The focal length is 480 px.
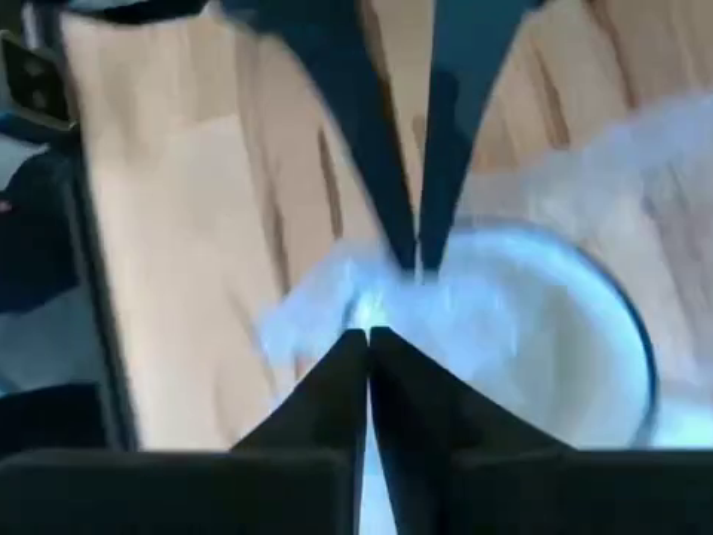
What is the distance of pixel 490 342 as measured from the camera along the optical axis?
0.236m

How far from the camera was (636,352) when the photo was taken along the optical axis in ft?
0.728

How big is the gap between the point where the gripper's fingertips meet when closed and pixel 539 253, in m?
0.149

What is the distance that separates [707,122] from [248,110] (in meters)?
0.220

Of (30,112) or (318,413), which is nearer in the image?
(318,413)

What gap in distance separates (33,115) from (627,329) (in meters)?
0.313

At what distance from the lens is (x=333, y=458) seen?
34 millimetres

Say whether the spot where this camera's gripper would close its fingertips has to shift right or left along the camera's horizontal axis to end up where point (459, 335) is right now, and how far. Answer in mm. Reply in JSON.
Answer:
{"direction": "right", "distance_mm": 46}

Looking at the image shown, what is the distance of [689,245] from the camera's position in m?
0.218

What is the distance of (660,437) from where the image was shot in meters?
0.219

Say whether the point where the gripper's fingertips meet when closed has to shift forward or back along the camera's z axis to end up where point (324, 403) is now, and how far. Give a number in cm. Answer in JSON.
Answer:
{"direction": "back", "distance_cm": 4.2}

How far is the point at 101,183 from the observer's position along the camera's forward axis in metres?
0.276

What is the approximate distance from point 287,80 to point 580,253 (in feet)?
0.567

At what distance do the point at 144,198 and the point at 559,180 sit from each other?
22.2 centimetres

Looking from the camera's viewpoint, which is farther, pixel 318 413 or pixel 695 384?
pixel 695 384

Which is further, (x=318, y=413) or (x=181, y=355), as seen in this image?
(x=181, y=355)

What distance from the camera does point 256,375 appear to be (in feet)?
0.831

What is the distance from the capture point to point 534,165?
233mm

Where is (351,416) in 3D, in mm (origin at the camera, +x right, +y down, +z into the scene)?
(-1, 20, 65)

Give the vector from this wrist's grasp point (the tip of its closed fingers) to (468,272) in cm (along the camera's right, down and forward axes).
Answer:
(5.0, -1.6, 12.9)

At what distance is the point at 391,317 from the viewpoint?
0.245m

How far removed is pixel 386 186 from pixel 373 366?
5.1cm

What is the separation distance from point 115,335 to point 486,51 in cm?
25.1

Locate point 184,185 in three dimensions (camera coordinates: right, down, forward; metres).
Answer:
(-0.098, -0.047, 0.270)

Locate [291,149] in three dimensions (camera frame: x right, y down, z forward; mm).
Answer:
(-35, -63, 258)
